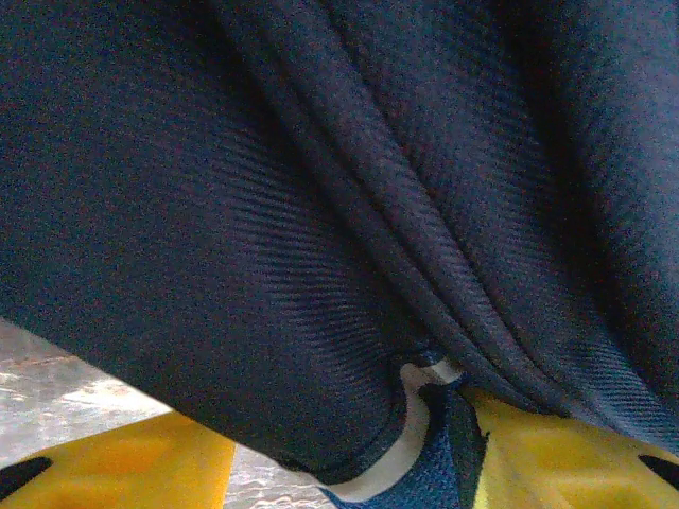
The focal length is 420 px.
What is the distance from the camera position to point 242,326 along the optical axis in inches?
2.57

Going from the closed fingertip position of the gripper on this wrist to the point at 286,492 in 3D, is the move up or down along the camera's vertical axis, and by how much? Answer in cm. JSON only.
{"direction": "down", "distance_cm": 5.1}

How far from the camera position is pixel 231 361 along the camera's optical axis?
6.8 cm

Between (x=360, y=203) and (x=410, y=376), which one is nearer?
(x=360, y=203)

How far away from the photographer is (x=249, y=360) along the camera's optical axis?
68 mm

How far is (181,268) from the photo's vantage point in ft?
0.199

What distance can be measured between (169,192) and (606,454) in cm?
7.6

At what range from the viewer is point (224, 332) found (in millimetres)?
65

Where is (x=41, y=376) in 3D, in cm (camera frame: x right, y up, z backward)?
(-7.0, -2.9, -9.8)

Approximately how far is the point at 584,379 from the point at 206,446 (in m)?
0.071

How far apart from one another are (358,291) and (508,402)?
37 millimetres

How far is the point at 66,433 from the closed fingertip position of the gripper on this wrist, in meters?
0.071

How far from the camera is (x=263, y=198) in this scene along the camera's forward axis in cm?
6.0

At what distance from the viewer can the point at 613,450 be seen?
0.065 meters

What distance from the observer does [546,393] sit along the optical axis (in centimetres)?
7.9

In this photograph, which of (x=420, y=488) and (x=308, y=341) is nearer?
(x=308, y=341)

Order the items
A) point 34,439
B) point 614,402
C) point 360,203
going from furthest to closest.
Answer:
point 34,439, point 614,402, point 360,203

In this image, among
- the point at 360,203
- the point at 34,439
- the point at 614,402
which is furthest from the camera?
the point at 34,439

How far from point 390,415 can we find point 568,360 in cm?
3.5

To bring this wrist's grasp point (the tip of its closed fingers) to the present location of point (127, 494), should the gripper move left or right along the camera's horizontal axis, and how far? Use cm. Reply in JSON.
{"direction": "left", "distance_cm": 3.0}

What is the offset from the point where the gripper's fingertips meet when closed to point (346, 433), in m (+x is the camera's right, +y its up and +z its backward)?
(0.001, 0.000, 0.013)

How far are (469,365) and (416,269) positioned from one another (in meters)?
0.025

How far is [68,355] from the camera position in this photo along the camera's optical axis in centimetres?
10.0

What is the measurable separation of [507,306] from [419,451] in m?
0.041

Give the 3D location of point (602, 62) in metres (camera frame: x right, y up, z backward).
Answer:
(0.032, 0.023, -0.049)

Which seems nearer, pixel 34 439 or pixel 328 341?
pixel 328 341

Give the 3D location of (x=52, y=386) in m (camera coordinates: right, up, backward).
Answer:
(-0.068, -0.032, -0.100)
